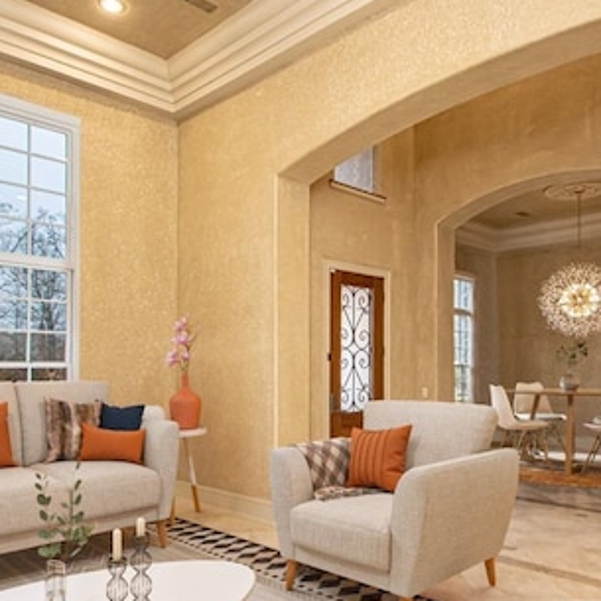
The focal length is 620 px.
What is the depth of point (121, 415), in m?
4.15
